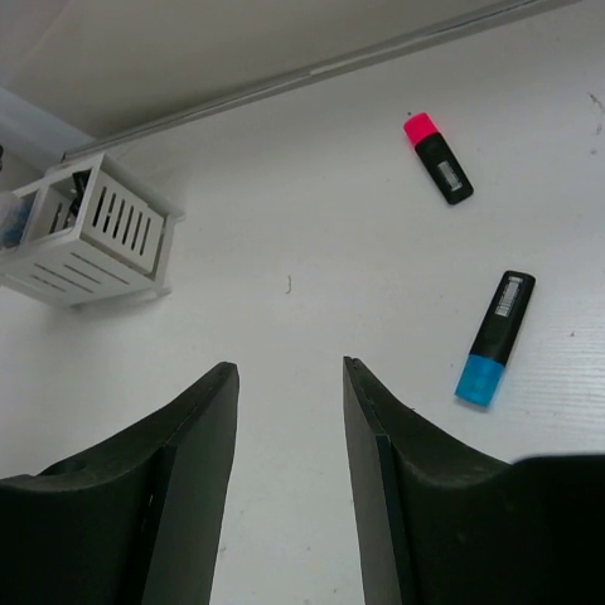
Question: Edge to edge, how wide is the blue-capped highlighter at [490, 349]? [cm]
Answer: 2.5 cm

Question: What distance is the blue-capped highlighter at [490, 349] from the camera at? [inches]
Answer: 14.2 in

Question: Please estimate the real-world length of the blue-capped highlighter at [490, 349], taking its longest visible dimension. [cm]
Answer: 10.4 cm

